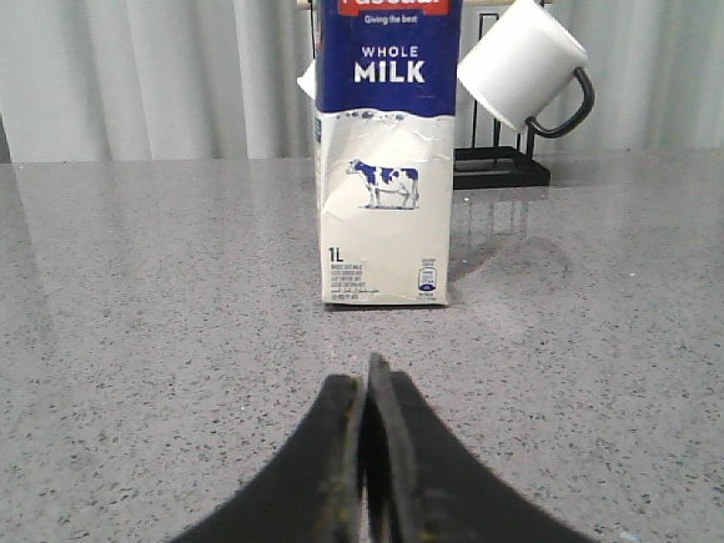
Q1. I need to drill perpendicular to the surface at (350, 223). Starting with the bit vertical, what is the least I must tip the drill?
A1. approximately 88 degrees

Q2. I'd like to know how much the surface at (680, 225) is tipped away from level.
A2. approximately 0 degrees

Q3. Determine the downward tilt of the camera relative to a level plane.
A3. approximately 23 degrees

